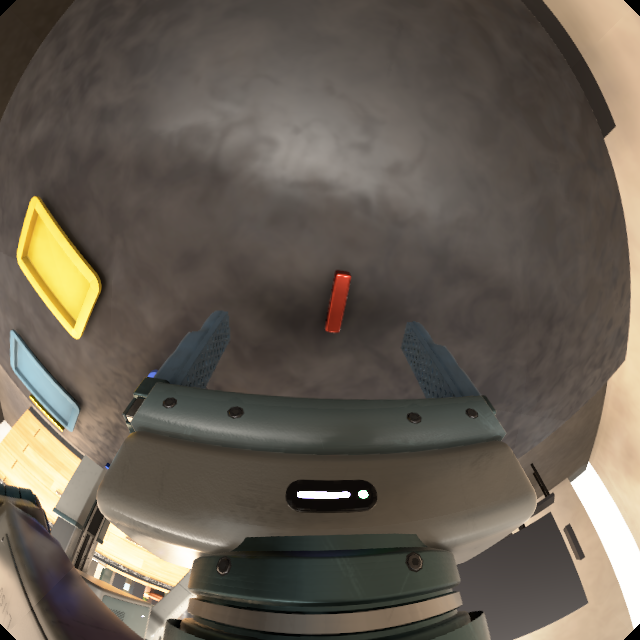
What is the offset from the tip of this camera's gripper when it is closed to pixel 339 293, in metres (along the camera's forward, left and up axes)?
(0.037, -0.016, 0.026)

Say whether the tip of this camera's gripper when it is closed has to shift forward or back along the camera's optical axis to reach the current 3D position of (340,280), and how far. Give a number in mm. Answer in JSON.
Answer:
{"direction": "forward", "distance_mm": 32}

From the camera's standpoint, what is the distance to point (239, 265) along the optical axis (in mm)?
201

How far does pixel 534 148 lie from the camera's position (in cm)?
14.9

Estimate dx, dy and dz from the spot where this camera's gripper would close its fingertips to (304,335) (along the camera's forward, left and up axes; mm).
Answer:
(66, 12, -7)

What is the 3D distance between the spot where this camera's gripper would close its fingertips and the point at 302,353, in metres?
0.080

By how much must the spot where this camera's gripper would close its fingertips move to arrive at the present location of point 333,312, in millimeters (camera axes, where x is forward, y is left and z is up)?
(44, -12, 12)

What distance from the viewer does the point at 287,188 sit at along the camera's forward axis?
0.578 ft

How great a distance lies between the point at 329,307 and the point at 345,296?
0.016 m

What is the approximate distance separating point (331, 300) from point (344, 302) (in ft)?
0.033

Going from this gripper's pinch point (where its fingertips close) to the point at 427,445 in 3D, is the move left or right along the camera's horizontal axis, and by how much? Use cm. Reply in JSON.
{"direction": "right", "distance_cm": 3.0}

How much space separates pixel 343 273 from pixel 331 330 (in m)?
0.048

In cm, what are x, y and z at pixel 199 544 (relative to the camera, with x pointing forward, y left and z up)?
(3.5, 2.3, -4.4)

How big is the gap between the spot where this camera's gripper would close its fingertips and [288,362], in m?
0.090

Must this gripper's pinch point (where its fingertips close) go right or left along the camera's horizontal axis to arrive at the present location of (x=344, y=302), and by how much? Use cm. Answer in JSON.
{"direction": "right", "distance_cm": 2.0}

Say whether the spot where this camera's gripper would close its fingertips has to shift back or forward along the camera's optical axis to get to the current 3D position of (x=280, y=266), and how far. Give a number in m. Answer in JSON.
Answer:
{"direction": "forward", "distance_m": 0.039}

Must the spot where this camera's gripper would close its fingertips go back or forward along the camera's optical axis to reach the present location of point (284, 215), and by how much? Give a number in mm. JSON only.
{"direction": "forward", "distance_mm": 21}

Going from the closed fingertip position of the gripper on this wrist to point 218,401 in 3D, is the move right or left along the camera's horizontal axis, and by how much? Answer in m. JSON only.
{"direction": "left", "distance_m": 0.028}

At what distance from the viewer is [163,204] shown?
176 millimetres

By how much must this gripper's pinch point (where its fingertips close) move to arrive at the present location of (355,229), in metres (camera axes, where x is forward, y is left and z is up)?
(0.027, -0.028, 0.074)
